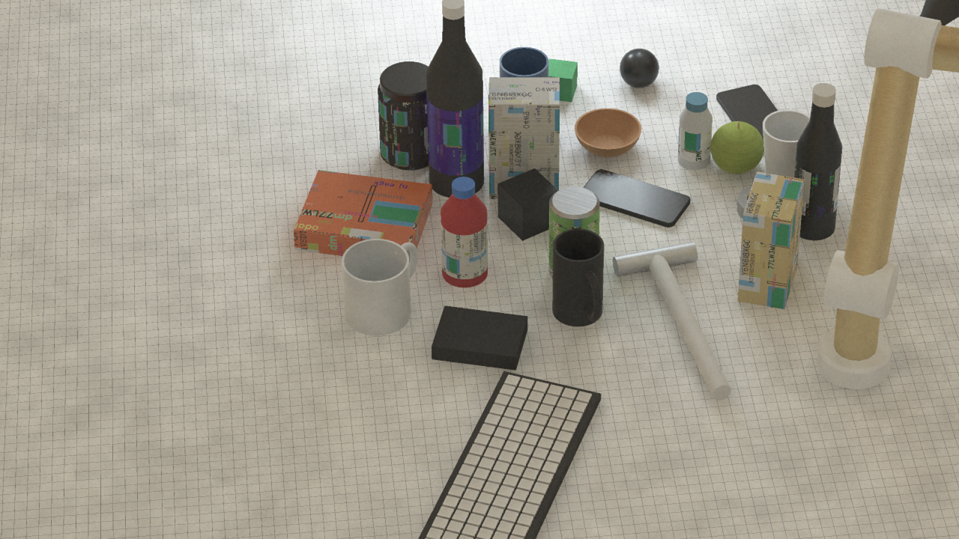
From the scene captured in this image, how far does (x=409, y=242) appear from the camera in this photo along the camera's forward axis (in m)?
3.871

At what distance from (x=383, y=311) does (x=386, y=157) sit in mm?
351

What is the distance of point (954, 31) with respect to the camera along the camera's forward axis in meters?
3.532

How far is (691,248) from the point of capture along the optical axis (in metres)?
3.872

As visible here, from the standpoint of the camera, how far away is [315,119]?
13.560ft

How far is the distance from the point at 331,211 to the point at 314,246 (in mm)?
55

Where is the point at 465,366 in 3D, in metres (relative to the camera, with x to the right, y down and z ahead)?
(-0.018, 0.124, 3.738)

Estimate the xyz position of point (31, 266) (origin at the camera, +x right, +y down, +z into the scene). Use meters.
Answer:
(-0.598, -0.004, 3.897)

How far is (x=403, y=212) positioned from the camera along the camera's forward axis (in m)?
3.919

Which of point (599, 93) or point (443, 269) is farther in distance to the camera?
point (599, 93)

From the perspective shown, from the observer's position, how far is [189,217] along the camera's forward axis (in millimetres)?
3971

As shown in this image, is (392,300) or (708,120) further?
(708,120)

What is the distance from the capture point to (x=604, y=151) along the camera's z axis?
402.6 centimetres

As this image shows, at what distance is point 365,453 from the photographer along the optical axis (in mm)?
3619

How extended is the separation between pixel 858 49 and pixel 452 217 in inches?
30.97

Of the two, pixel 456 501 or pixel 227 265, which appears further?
pixel 227 265

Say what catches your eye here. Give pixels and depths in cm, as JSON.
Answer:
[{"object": "mug", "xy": [578, 277], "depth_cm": 373.8}, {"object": "keyboard", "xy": [513, 461], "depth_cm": 358.1}]

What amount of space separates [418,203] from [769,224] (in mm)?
497
